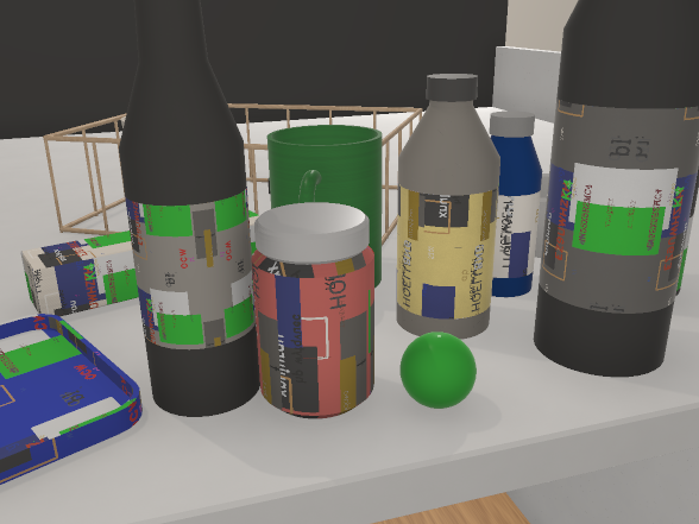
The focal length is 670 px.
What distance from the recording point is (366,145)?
1.506ft

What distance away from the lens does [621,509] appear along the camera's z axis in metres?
1.118

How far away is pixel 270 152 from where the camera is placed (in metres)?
0.473

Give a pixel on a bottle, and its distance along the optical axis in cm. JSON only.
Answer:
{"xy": [515, 202], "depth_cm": 46.1}

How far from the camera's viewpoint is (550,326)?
1.300 feet

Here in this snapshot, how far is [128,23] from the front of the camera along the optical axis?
110.7cm

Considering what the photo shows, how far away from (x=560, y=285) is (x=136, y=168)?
238 mm

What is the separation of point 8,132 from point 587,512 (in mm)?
1203

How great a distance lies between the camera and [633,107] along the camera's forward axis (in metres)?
0.331

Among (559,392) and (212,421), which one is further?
(559,392)

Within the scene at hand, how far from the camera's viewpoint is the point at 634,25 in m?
0.320

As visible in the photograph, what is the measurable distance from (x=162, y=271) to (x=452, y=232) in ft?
0.565

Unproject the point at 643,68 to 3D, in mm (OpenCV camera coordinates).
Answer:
(141, -93, 323)

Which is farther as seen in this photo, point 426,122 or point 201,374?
point 426,122

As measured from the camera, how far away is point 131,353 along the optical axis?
415 mm

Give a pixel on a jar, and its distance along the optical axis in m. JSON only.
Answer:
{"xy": [314, 308], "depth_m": 0.318}

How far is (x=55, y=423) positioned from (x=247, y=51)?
955 millimetres

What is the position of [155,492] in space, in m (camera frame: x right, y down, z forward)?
(-0.086, 0.102, 0.296)

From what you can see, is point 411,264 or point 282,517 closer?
point 282,517
